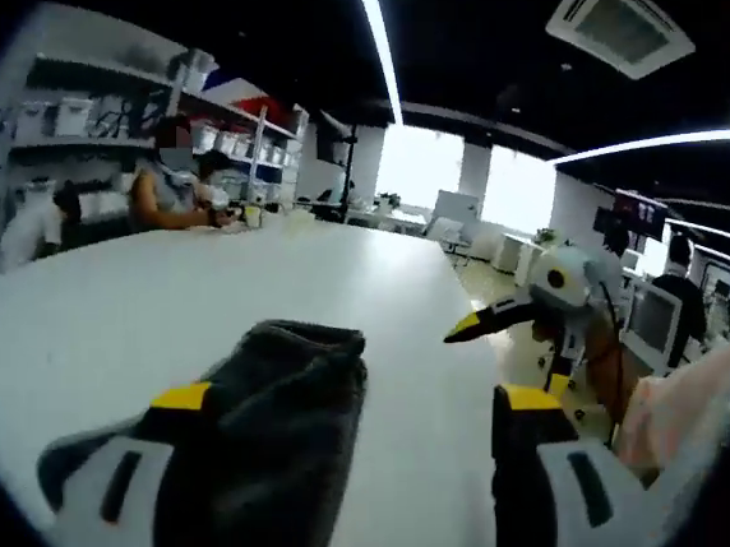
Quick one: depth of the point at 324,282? From the viewpoint of this photo, the point at 324,282 is 24.8 inches away.
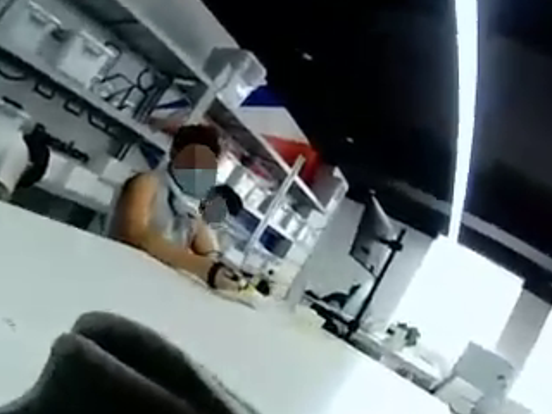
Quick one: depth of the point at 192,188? From the viewpoint of this photo, the point at 192,188 is 63.3 inches away.
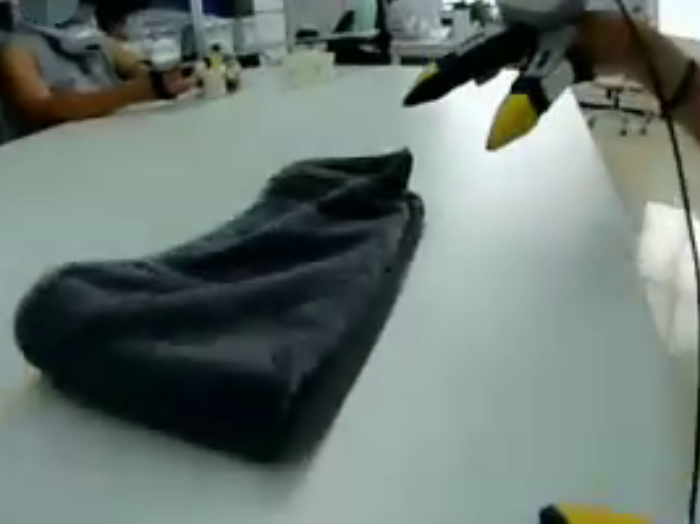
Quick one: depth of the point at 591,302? From the viewpoint of this photo, the point at 591,302 is 14.9 inches away.
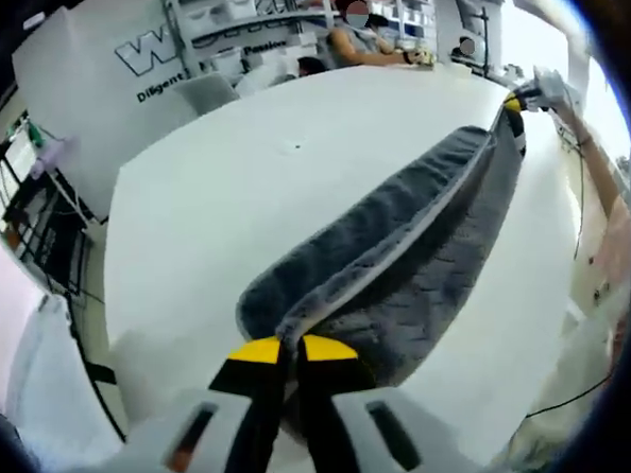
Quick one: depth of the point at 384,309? From the viewpoint of this photo, the point at 384,309 is 7.9 inches away.
